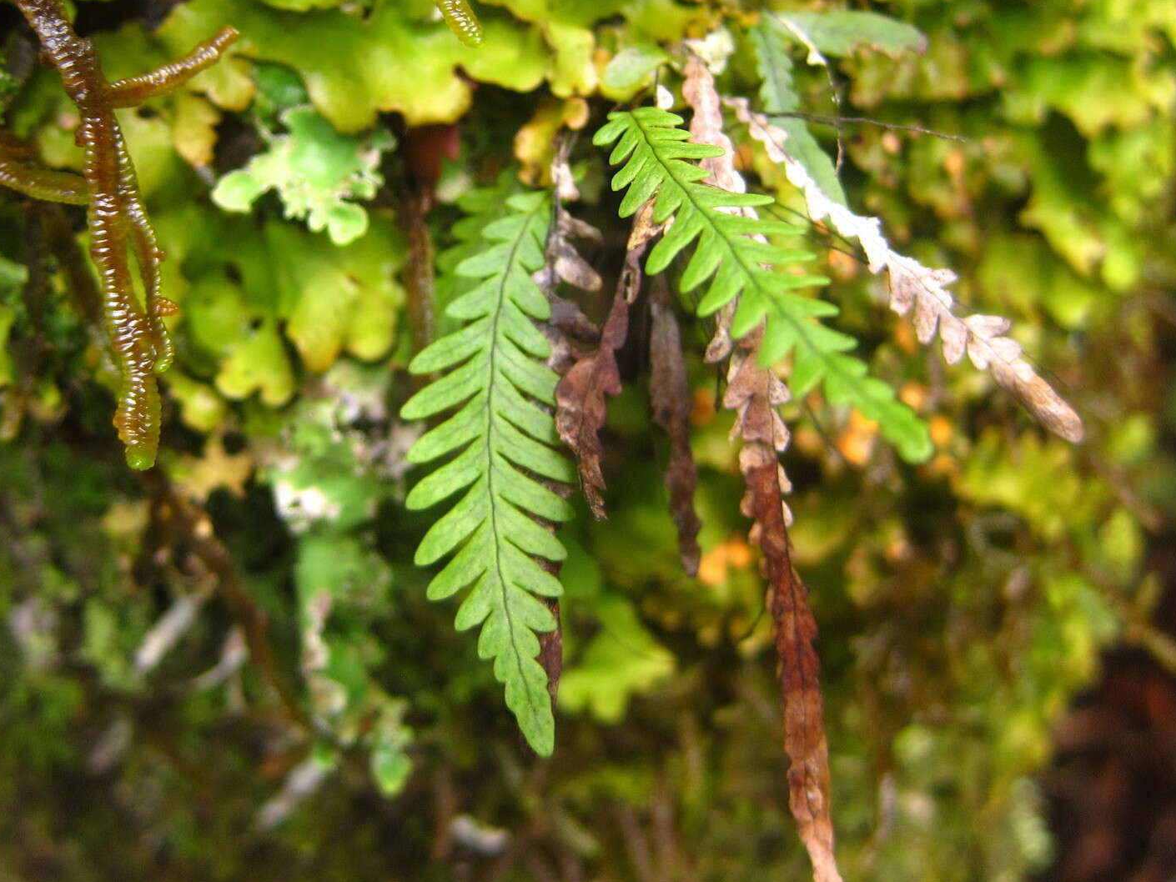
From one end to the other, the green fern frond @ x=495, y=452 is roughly 53 mm.
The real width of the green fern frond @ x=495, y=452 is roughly 14 mm.
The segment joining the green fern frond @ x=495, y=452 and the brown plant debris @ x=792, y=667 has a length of 33 mm.
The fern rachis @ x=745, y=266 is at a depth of 105 mm.
